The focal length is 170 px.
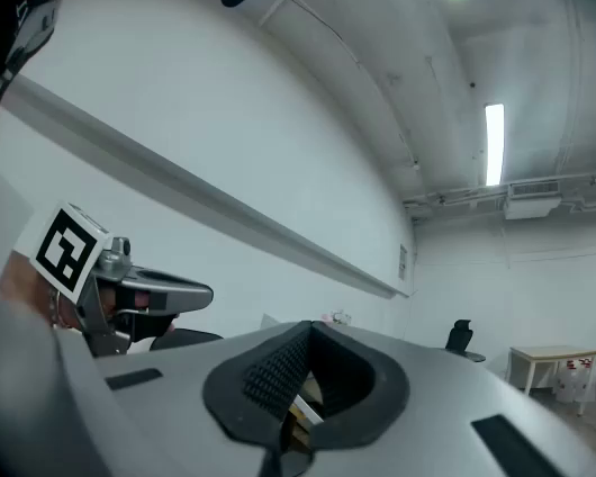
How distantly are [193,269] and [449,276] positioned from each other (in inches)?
143.23

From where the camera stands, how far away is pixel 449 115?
51.18 inches

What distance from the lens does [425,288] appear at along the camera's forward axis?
8.472 feet

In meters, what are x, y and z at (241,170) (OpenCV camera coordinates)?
(-0.313, -0.370, 0.881)

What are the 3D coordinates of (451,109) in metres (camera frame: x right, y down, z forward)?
(1.744, -1.539, 1.227)

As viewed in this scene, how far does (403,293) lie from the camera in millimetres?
2431

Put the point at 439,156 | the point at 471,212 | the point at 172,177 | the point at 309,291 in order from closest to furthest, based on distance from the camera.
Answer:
the point at 172,177 < the point at 309,291 < the point at 439,156 < the point at 471,212

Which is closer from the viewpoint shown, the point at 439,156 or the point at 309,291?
the point at 309,291

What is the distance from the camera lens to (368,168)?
1893 millimetres

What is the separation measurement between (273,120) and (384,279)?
2020 mm

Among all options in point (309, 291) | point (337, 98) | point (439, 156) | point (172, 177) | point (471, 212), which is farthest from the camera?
point (471, 212)

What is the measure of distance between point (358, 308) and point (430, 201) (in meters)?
2.295

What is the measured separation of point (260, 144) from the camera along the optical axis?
0.963 m

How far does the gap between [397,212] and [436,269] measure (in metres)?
1.418

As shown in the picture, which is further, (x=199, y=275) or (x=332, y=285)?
(x=332, y=285)

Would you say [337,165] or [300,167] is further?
[337,165]

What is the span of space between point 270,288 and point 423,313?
2.949 m

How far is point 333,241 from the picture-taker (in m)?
1.327

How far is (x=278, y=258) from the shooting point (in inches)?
46.29

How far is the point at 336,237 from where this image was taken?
4.443 ft

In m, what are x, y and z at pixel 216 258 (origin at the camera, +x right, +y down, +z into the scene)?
(-0.461, 0.109, 0.919)

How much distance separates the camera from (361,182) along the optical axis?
172.6 centimetres

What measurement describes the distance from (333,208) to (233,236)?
0.807 metres
